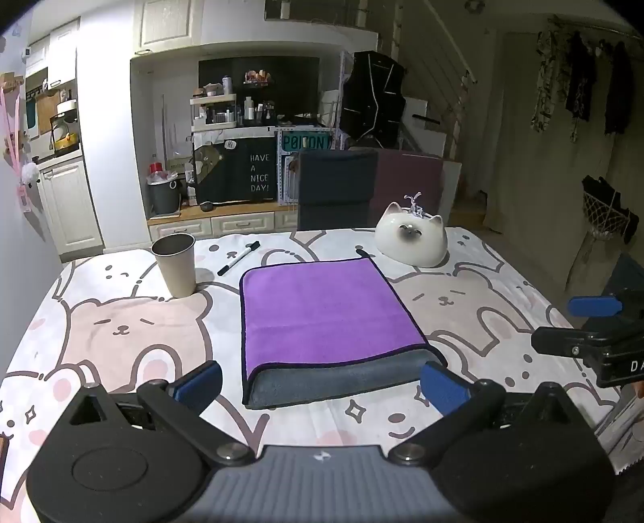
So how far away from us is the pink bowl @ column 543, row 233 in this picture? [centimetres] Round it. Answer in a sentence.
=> There isn't a pink bowl in this view.
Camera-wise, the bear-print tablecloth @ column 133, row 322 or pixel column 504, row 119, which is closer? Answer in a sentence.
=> The bear-print tablecloth @ column 133, row 322 is nearer.
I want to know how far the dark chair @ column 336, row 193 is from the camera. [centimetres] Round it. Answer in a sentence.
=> The depth is 134 centimetres.
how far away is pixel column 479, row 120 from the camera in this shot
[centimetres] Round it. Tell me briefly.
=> Roughly 237 centimetres from the viewpoint.
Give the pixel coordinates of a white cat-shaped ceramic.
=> column 411, row 241
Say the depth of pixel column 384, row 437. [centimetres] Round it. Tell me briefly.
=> Depth: 34 centimetres.
